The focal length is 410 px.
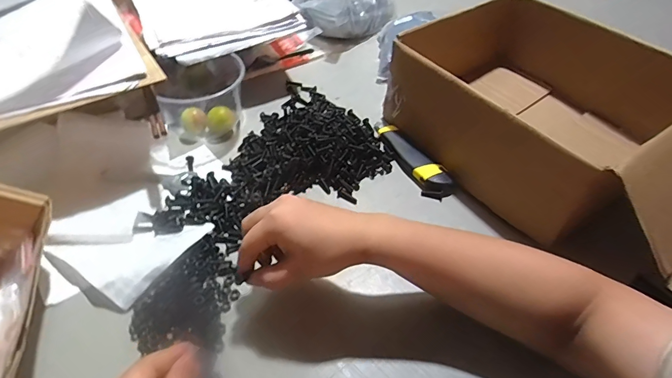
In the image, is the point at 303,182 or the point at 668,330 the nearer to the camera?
the point at 668,330

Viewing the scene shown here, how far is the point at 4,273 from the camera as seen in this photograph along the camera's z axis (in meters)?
0.424

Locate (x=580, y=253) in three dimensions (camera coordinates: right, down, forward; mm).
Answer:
(264, 70, 440)

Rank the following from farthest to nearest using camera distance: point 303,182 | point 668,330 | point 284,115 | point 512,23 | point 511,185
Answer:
1. point 512,23
2. point 284,115
3. point 303,182
4. point 511,185
5. point 668,330

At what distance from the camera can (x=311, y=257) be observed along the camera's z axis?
34.3 centimetres

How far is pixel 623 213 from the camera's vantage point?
38.4cm

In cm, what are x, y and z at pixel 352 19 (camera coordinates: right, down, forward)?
(3.1, -31.6, 75.7)

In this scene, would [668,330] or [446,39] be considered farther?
[446,39]

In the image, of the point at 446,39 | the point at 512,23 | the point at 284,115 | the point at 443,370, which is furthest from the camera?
the point at 446,39

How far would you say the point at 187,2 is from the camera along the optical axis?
2.143 feet

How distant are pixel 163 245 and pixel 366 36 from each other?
0.567m

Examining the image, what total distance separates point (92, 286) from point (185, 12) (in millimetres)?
426

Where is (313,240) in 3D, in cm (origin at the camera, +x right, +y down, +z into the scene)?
(-1.8, 4.3, 34.0)

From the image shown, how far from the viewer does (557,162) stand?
0.401 metres

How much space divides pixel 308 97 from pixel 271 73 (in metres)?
0.102

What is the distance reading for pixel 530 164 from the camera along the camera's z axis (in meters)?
0.426

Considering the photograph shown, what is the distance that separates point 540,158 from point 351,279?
0.231m

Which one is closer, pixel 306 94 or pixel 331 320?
pixel 331 320

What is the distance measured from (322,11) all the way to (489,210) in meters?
0.479

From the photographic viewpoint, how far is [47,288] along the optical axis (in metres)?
0.420

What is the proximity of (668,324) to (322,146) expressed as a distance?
0.380 metres

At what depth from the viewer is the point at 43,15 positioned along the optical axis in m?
0.524

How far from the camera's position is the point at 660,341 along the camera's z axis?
0.933ft
